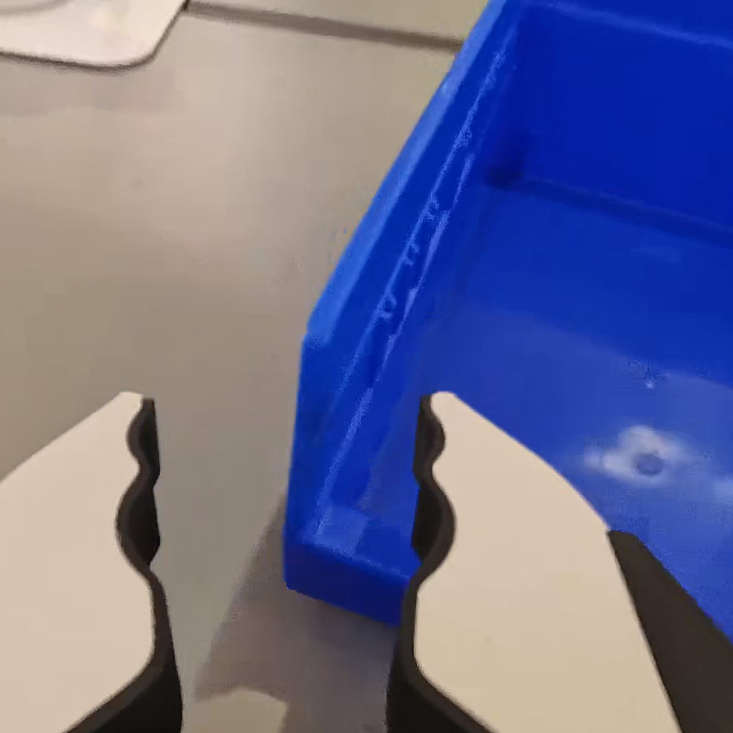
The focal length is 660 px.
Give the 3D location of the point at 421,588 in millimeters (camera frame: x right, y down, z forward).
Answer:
(6, 28, 81)

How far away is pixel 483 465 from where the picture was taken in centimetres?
10.5

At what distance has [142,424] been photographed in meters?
0.110

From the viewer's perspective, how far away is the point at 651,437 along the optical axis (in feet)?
0.848

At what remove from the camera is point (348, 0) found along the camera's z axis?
0.519 metres

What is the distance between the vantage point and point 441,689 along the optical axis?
0.067 metres

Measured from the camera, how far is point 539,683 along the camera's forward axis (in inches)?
2.72

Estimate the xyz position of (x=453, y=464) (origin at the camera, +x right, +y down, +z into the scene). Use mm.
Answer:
(13, 16, 105)

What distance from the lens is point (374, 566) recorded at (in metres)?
0.154

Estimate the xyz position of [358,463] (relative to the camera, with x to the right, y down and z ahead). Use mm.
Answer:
(-4, 31, 200)

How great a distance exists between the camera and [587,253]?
0.337 metres

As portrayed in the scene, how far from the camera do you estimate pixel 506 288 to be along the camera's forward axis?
30.9cm
